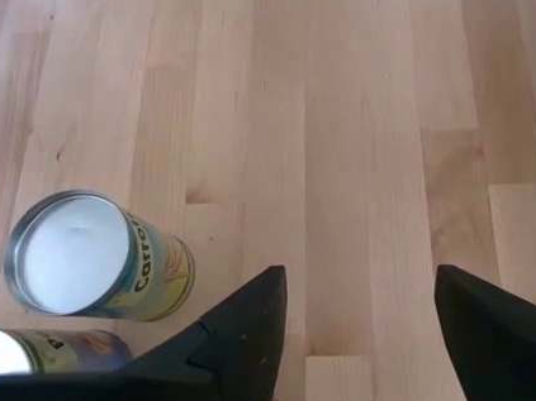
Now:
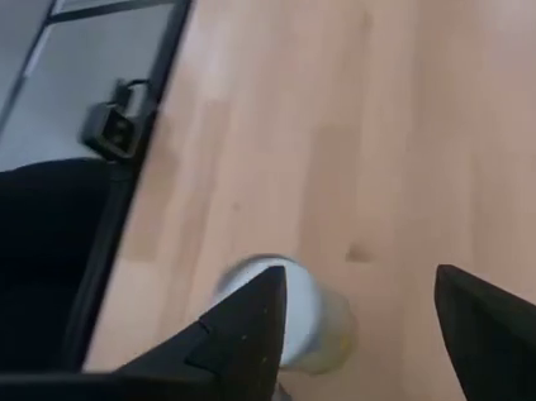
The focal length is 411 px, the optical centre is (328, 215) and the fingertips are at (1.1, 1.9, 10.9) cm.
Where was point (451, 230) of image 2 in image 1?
[287, 170]
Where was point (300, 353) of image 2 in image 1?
[112, 291]
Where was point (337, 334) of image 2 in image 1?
[175, 276]
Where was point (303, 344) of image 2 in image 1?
[116, 282]
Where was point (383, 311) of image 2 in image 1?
[222, 250]
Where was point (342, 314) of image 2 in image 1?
[175, 254]
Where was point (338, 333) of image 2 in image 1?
[177, 275]
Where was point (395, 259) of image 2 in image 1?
[234, 199]
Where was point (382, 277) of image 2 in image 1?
[221, 217]
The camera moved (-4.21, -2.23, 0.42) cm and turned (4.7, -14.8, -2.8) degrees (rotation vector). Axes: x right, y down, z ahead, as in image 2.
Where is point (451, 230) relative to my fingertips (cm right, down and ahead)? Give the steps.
Match in image 1: (287, 170)
Lens distortion: small
Without the rotation = (287, 170) rotated by (-4.7, 14.8, 2.8) degrees = (395, 204)
Disparity in x = 395 - 451 = -56 px
Pixels from centre = 395 - 328 = 67 px
Depth = (focal length × move right - pixels from centre × move ahead) / disparity = (411 × (-4.21) - 67 × 0.42) / (-56) = (-1730.31 - 28.14) / (-56) = -1758.45 / (-56) = 31.4 cm
Right of the camera = (x - centre x) × depth / focal length = (451 - 328) × 31.4 / 411 = 9.4 cm
Down from the camera = (y - centre y) × depth / focal length = (230 - 215) × 31.4 / 411 = 1.1 cm
From the fingertips = (right, down, depth) - fingertips = (9.4, 1.1, 31.4) - (1.1, 1.9, 10.9) = (8.3, -0.8, 20.5) cm
Between the fingers? no
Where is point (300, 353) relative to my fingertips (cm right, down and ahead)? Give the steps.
Match in image 1: (112, 291)
Lens distortion: small
Without the rotation = (112, 291) rotated by (-4.7, 14.8, 2.8) degrees = (227, 310)
Disparity in x = 227 - 300 = -73 px
Pixels from centre = 227 - 328 = -101 px
Depth = (focal length × move right - pixels from centre × move ahead) / disparity = (411 × (-4.21) - (-101) × 0.42) / (-73) = (-1730.31 - (-42.42)) / (-73) = -1687.89 / (-73) = 23.1 cm
Right of the camera = (x - centre x) × depth / focal length = (300 - 328) × 23.1 / 411 = -1.6 cm
Down from the camera = (y - centre y) × depth / focal length = (353 - 215) × 23.1 / 411 = 7.8 cm
From the fingertips = (right, down, depth) - fingertips = (-1.6, 7.8, 23.1) - (1.1, 1.9, 10.9) = (-2.7, 5.9, 12.2) cm
Between the fingers? no
